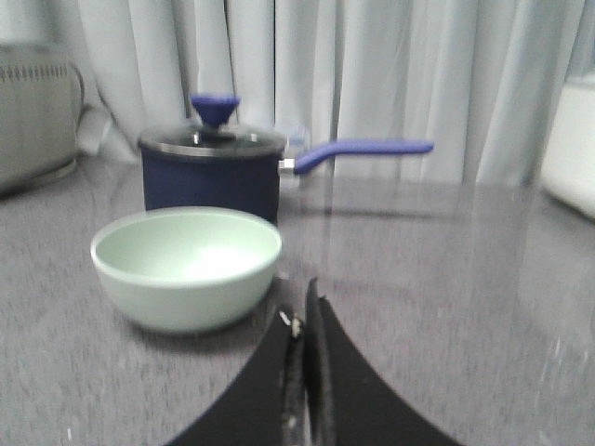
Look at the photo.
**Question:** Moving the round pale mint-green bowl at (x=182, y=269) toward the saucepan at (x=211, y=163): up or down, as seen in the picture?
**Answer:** up

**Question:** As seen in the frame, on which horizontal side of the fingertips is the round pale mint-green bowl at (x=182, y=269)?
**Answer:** left

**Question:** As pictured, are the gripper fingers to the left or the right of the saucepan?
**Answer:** right

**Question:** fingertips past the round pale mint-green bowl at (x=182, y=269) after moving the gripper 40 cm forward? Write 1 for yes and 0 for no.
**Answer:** 1

